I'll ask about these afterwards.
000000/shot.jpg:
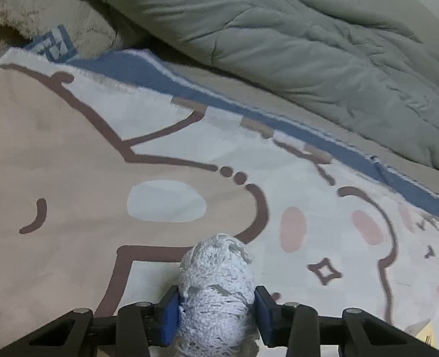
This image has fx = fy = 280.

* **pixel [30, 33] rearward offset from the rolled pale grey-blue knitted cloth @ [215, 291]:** 172 mm
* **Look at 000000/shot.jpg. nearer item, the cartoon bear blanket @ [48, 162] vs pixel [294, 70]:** the cartoon bear blanket @ [48, 162]
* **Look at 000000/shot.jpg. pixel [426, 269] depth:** 285 mm
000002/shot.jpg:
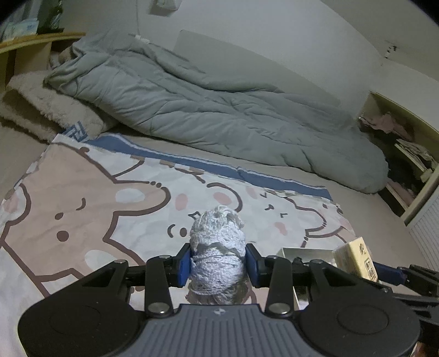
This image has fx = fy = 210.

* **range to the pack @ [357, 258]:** 161 mm
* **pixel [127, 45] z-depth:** 608 mm
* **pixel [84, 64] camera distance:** 396 mm
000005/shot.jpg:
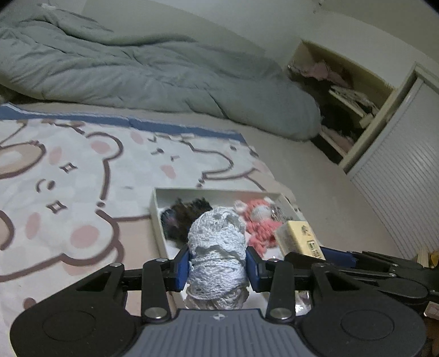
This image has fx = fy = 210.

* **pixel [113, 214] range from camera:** 319 mm
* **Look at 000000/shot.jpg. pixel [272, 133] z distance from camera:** 320 mm
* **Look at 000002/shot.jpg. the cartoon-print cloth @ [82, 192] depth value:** 370 mm
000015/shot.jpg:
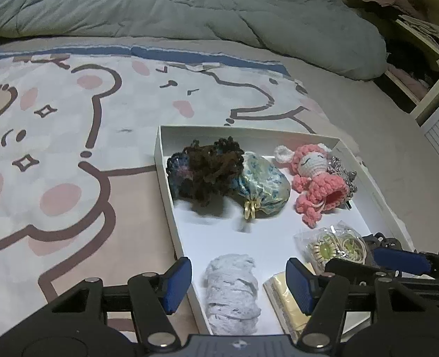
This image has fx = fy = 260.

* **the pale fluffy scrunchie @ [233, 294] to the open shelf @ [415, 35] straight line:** 1309 mm
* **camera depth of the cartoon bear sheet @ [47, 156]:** 269 mm
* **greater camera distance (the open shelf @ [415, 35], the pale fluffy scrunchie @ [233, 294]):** the open shelf
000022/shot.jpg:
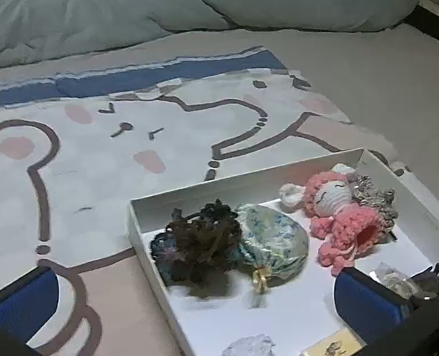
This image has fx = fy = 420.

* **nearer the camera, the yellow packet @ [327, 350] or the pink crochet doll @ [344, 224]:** the yellow packet
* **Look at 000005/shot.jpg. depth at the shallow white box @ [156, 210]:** 311 mm
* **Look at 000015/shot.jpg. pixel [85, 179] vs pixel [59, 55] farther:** pixel [59, 55]
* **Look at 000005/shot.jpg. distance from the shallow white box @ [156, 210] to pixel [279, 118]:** 887 mm
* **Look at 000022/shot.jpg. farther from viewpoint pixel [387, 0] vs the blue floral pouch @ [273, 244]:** pixel [387, 0]
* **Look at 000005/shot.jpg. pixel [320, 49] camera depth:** 1194 mm
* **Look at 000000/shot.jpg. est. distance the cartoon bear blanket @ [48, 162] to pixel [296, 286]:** 239 mm
